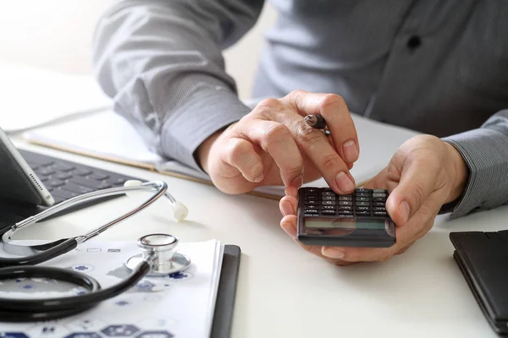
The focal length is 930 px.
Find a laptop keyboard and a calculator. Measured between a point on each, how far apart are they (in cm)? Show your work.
Laptop keyboard: at (70, 176), depth ≈ 87.2 cm
Calculator: at (345, 218), depth ≈ 71.2 cm
Offset in the image plane ≈ 24.4 cm
Depth offset = 87.2 − 71.2 = 16.0 cm
Distance = √(offset in the image plane² + depth offset²) = √(24.4² + 16.0²) = 29.2 cm
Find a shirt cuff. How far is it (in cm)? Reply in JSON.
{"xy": [198, 124], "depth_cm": 90.1}
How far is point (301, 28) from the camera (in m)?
1.122
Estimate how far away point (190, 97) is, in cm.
94.4
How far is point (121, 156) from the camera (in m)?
0.934
